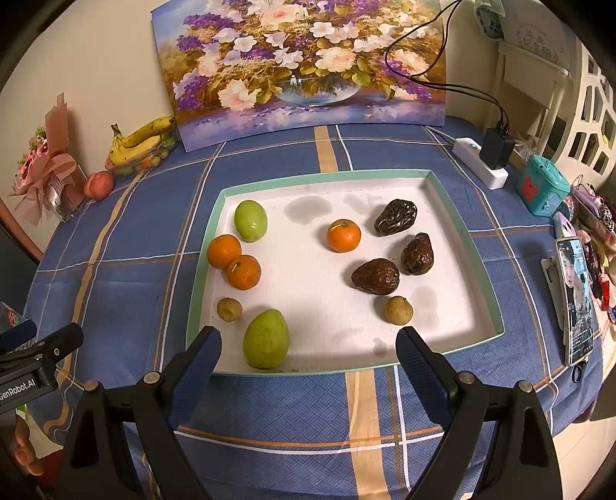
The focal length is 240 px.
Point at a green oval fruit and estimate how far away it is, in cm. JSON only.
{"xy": [266, 337], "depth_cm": 18.0}
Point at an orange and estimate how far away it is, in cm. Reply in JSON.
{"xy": [225, 247], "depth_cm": 23.8}
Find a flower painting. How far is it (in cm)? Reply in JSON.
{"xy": [245, 66], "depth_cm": 32.4}
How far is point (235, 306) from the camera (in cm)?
21.5
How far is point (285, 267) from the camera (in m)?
0.25
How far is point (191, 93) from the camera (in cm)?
35.0
